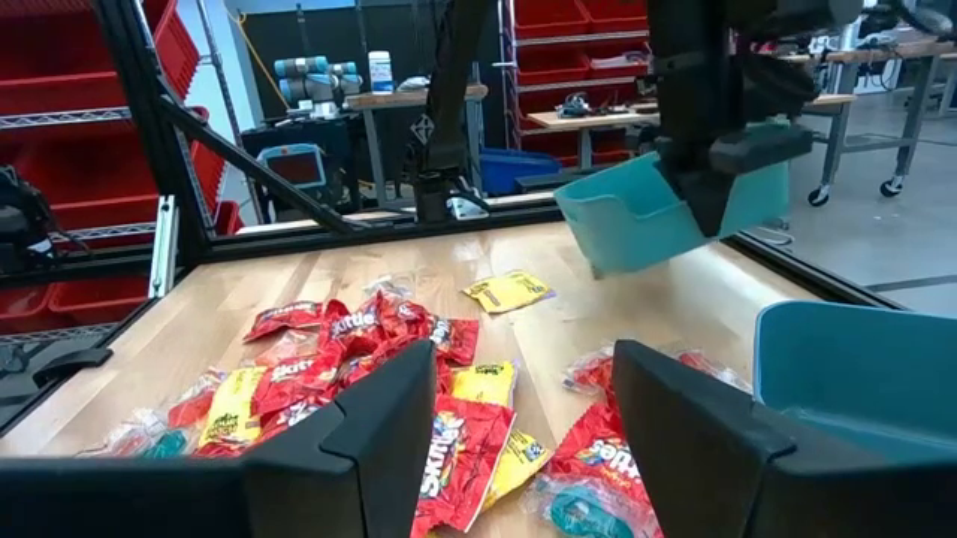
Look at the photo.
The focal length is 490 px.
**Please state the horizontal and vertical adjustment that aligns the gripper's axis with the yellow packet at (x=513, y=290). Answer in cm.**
2.3 cm to the right and 14.9 cm down.

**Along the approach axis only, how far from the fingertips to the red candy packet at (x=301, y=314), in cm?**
36.3 cm.

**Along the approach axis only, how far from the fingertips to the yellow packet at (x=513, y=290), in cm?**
39.7 cm.

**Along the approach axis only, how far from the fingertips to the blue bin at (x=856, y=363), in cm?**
16.1 cm.

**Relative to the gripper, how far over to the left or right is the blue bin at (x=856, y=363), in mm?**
218 mm to the right.

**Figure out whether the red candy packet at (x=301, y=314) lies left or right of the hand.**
Left.

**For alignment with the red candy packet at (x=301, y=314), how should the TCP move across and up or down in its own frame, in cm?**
20.0 cm to the left and 16.2 cm down.

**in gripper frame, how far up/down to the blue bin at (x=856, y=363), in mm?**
99 mm down.

